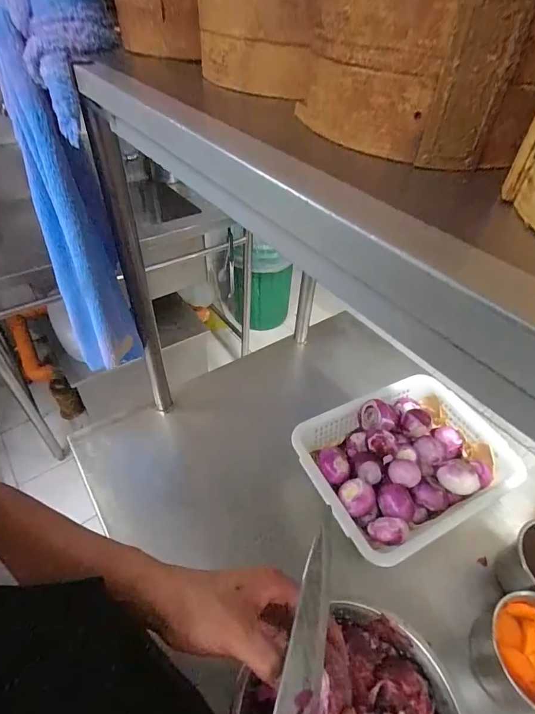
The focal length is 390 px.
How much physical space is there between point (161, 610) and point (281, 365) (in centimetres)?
63.2

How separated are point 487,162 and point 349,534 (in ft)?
1.586

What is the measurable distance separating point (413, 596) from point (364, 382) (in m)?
0.400

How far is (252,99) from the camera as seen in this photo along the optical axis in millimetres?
261

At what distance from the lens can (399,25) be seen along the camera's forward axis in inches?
5.70

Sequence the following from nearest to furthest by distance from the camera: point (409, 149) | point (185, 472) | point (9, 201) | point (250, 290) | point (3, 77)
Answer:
point (409, 149), point (3, 77), point (185, 472), point (9, 201), point (250, 290)

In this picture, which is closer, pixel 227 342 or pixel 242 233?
pixel 242 233

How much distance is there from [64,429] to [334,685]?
1.723 m

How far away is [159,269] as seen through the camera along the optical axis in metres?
1.400

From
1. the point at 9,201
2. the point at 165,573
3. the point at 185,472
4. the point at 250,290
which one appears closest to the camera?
the point at 165,573

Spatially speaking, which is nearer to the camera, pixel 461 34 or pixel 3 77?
pixel 461 34

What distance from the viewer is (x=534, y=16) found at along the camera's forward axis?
133 millimetres

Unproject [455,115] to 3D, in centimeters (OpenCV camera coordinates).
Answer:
(7.4, -9.5, 15.3)

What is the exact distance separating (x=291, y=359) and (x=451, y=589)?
523 millimetres

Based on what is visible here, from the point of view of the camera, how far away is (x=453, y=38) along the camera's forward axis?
0.140 m

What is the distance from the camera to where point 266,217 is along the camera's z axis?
17.1 cm

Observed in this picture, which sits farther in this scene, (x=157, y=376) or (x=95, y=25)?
(x=157, y=376)

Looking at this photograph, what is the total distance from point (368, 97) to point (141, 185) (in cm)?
177.8

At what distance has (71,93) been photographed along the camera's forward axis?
333mm

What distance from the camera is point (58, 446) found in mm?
1682

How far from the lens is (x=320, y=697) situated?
276 mm

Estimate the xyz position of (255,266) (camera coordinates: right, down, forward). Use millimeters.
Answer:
(-63, -462, 1988)

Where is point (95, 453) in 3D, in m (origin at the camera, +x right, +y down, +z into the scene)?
(-0.302, 0.169, 0.677)
